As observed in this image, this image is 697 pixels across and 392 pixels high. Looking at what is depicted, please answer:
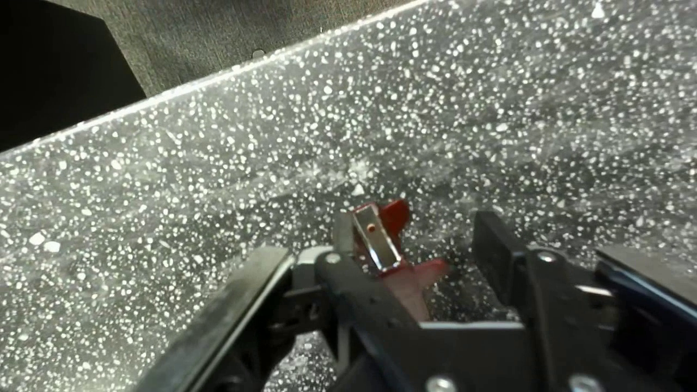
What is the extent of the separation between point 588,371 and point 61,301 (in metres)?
0.212

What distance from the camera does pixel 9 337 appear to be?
19.0cm

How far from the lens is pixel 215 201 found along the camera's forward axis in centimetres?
18.0

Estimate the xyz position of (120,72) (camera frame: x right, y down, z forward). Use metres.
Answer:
(-0.510, -0.278, 0.884)

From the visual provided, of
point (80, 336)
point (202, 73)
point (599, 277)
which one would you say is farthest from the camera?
point (202, 73)

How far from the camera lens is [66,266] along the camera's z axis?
0.600 ft

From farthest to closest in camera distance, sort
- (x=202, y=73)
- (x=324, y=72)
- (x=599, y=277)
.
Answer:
(x=202, y=73)
(x=324, y=72)
(x=599, y=277)

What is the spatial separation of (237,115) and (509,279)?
0.126 meters

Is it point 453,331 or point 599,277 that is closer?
point 453,331

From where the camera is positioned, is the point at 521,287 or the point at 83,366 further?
the point at 83,366

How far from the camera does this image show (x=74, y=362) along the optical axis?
19.5 cm

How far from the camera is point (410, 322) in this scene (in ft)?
0.295

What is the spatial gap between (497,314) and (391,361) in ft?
0.472

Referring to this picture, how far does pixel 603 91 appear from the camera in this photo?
17.8cm

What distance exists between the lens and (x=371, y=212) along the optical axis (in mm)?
173

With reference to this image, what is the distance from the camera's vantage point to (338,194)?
0.597 ft

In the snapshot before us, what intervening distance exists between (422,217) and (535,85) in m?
0.076

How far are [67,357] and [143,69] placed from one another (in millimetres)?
928

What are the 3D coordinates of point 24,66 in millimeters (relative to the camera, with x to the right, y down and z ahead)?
(-513, -207, 629)

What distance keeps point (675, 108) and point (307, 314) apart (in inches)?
7.38

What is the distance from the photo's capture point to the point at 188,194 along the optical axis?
17.8 centimetres

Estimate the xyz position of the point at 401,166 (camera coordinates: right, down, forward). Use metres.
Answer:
(0.023, -0.014, 0.181)

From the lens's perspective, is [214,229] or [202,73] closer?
[214,229]
